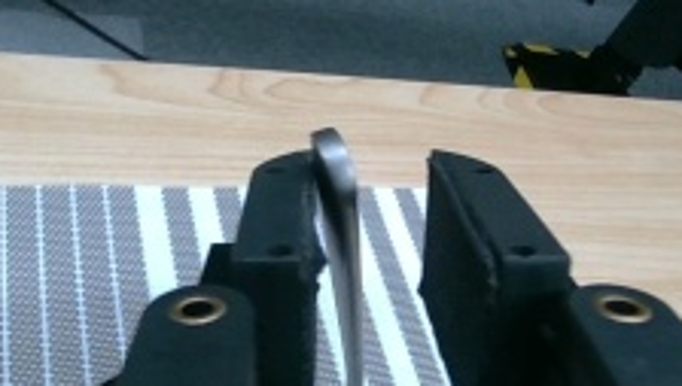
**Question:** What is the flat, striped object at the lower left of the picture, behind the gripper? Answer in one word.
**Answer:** Mat

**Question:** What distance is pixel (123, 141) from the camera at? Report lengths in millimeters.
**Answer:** 294 millimeters

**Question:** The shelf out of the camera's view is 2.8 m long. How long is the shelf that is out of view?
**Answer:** The shelf is 2.8 m long.

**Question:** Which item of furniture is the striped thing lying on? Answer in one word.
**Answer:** Table

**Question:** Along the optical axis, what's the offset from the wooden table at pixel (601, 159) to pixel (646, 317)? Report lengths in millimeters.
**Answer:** -340 millimeters

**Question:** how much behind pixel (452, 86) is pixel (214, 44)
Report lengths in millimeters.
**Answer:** 1029 millimeters

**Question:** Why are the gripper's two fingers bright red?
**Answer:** The gripper's fingers are not red; they are black.

